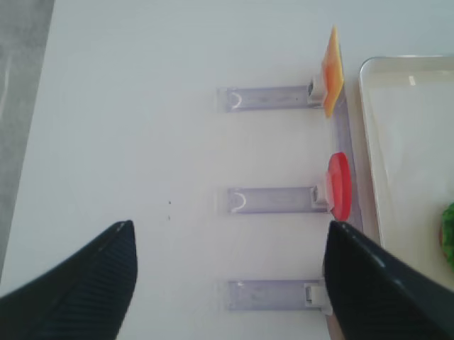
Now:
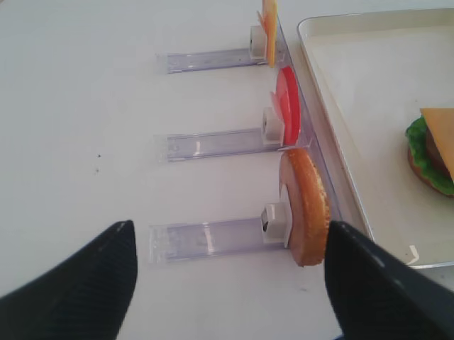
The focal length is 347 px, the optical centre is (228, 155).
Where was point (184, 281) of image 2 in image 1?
[241, 329]
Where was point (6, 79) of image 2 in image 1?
[78, 106]
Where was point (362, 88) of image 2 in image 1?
[413, 148]
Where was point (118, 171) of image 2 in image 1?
[186, 220]
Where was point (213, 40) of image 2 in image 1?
[271, 72]
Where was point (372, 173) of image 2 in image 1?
[406, 245]
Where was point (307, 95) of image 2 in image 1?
[358, 151]
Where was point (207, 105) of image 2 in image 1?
[263, 155]
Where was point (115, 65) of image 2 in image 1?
[177, 97]
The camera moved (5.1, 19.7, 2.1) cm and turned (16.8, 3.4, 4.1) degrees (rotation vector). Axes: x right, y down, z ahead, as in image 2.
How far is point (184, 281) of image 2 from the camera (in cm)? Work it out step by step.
Match in image 1: (241, 329)
Lens distortion: small
Without the rotation = (241, 329) rotated by (-16.8, -3.4, -4.1) degrees = (240, 482)
Parallax in y = 482 - 281 = 201 px
Pixels from centre = 482 - 155 = 327 px
Depth = (focal length * move down - pixels from centre * move ahead) / parallax = (347 * 19.7 - 327 * 2.1) / 201 = (6835.9 - 686.7) / 201 = 6149.2 / 201 = 30.6 cm
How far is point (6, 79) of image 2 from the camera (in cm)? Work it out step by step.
Match in image 1: (78, 106)
Lens distortion: small
Without the rotation = (78, 106) rotated by (-16.8, -3.4, -4.1) degrees = (52, 221)
Parallax in y = 221 - 79 = 142 px
Pixels from centre = 221 - 155 = 66 px
Depth = (focal length * move down - pixels from centre * move ahead) / parallax = (347 * 19.7 - 66 * 2.1) / 142 = (6835.9 - 138.6) / 142 = 6697.3 / 142 = 47.2 cm
